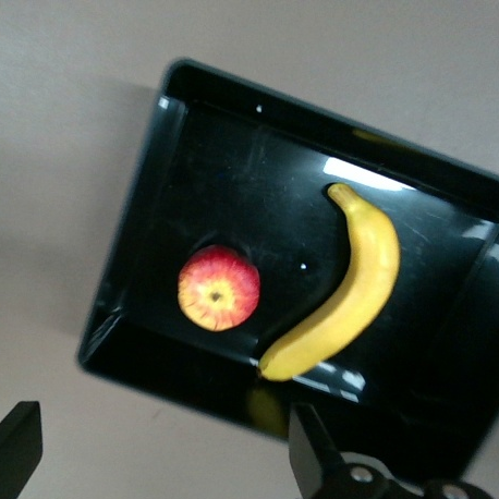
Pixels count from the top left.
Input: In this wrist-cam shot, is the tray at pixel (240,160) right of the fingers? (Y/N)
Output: Y
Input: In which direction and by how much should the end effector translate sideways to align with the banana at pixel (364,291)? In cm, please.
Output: 15.5 to the right
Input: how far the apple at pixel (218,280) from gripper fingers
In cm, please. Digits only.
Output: 18.1
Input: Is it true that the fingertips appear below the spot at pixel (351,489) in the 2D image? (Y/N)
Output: N
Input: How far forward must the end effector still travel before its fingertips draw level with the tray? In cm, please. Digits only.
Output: 22.4
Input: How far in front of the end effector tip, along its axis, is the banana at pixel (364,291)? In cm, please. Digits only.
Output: 19.3
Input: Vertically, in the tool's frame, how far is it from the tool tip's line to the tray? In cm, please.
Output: 13.7 up
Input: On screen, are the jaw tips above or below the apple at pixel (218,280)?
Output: below
